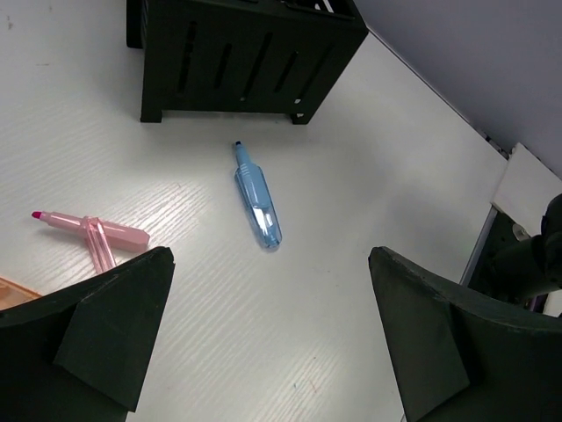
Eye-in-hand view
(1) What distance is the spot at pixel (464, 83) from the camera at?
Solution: 59.2 cm
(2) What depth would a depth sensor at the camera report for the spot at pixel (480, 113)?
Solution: 60.5 cm
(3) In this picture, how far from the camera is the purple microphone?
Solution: Not in frame
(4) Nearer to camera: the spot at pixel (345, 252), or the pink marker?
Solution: The pink marker
